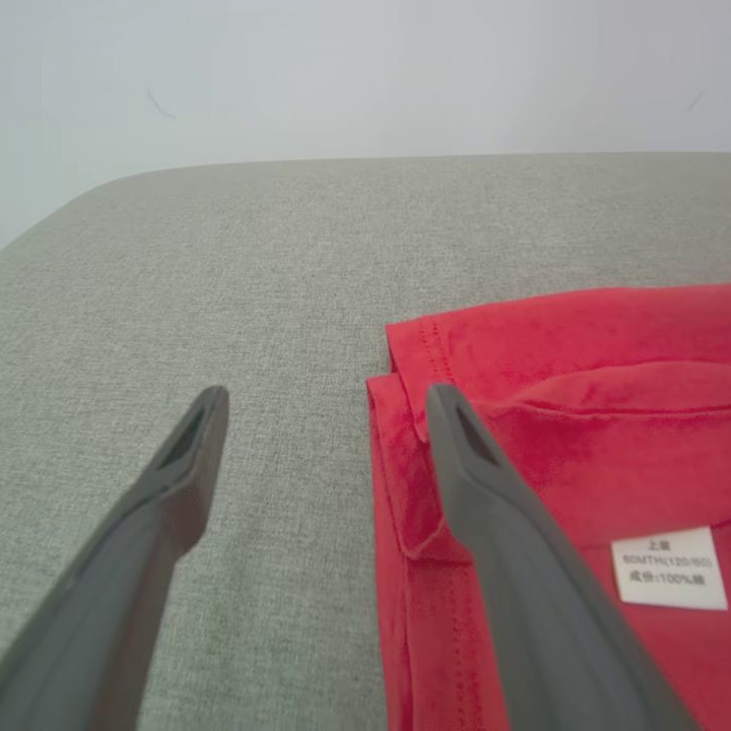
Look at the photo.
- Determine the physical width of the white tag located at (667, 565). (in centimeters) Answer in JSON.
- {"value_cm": 2.8}
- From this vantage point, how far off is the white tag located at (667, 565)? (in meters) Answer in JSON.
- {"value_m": 0.131}
